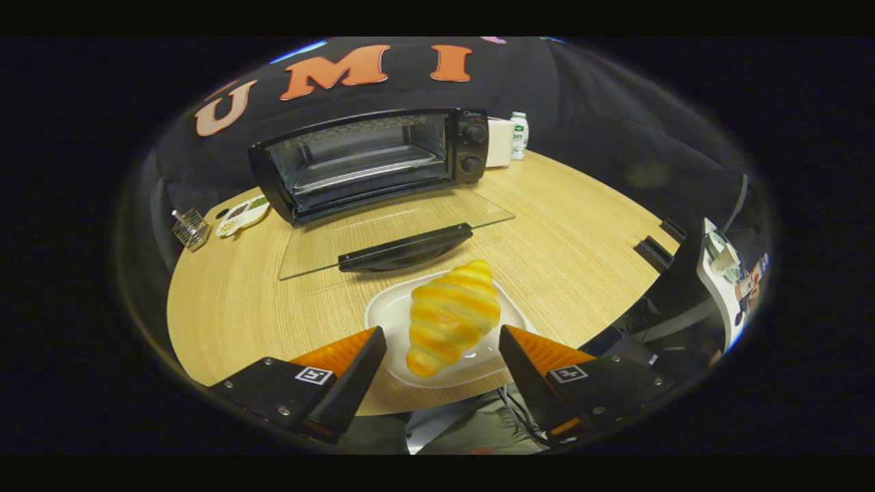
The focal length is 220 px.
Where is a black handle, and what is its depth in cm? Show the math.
Location: (407, 250)
Opposite edges: (340, 270), (473, 234)
Apparent size = √((473 − 340)² + (270 − 234)²) = 138 px
Real size ≈ 15.1 cm
Distance from the camera = focal length × real size / apparent size = 220 × 15.1 / 138 = 24.1 cm
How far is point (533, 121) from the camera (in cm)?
81.7
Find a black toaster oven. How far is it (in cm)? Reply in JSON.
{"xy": [372, 160], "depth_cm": 38.1}
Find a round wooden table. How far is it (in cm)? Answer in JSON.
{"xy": [581, 233], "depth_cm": 31.0}
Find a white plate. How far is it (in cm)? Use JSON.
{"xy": [389, 317], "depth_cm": 21.3}
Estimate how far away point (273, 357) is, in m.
0.174
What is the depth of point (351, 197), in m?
0.328
